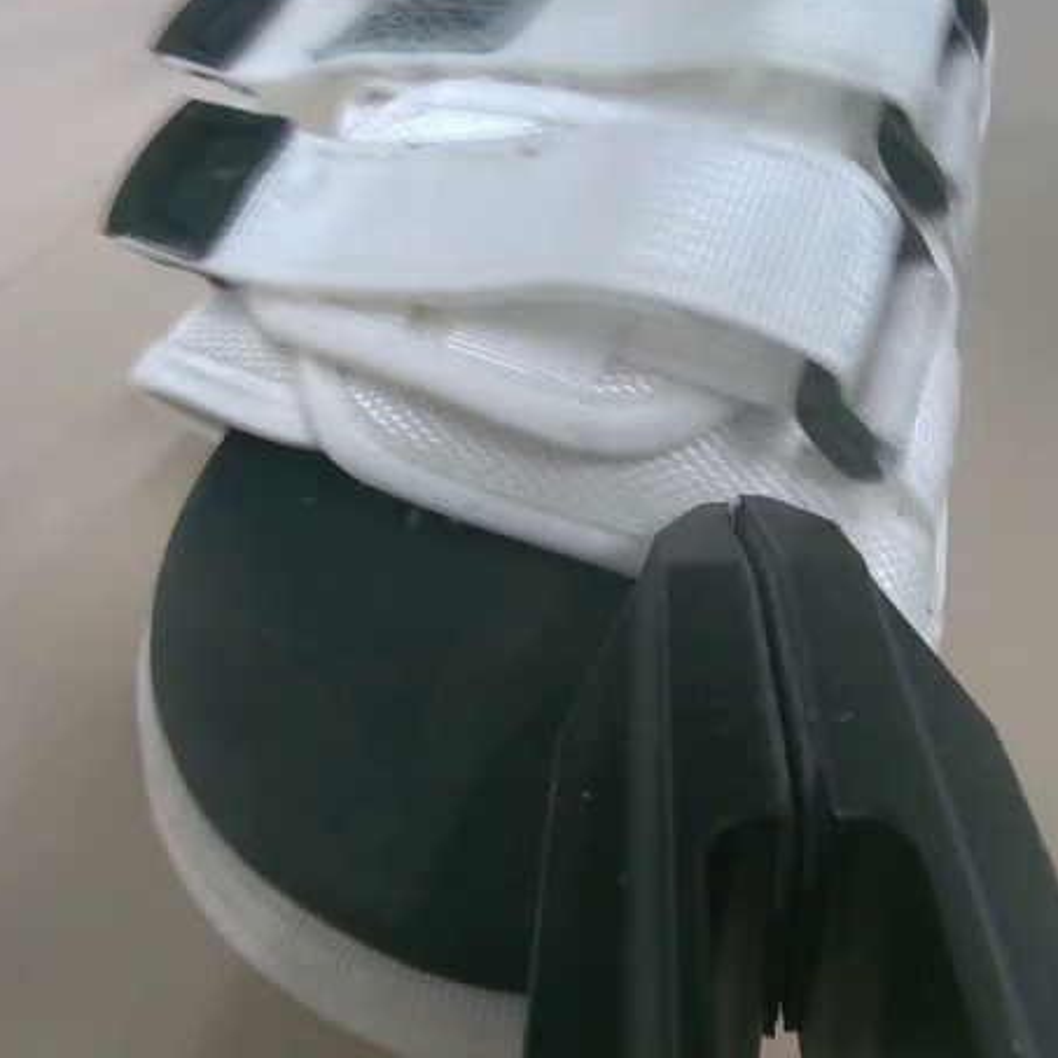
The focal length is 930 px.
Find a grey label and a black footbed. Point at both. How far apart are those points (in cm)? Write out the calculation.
Grey label: at (433, 19), depth ~ 14.5 cm
Black footbed: at (370, 662), depth ~ 9.7 cm
Gap in the image plane ~ 9.3 cm
Depth gap = 14.5 - 9.7 = 4.8 cm
Straight-line distance = sqrt(gap in the image plane**2 + depth gap**2) = sqrt(9.3**2 + 4.8**2) = 10.5 cm
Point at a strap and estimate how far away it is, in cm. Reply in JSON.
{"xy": [734, 251], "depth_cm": 9.5}
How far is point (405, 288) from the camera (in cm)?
10.8
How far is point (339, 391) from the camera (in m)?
0.112
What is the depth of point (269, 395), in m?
0.118
